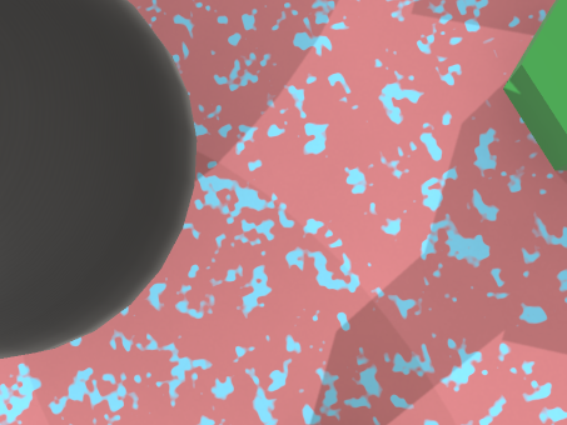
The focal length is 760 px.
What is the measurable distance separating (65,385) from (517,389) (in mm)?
88

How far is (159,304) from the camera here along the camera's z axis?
151mm

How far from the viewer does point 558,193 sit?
14.6 cm

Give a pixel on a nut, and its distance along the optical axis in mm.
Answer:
(558, 94), 131 mm

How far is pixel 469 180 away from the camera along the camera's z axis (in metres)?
0.147

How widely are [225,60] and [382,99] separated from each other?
0.033 meters

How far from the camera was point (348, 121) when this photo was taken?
0.151 meters

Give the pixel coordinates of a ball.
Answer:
(5,166)

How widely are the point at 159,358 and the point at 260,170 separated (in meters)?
0.043

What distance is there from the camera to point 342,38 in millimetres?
152

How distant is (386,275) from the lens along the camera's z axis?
14.7cm

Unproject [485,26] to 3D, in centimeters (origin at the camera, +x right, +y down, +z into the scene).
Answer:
(3.9, -3.6, 15.0)

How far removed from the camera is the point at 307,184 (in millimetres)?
150

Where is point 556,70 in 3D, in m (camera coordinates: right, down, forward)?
(0.046, -0.024, 0.131)

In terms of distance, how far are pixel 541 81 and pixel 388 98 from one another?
3.0 cm

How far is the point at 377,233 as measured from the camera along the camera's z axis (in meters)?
0.148
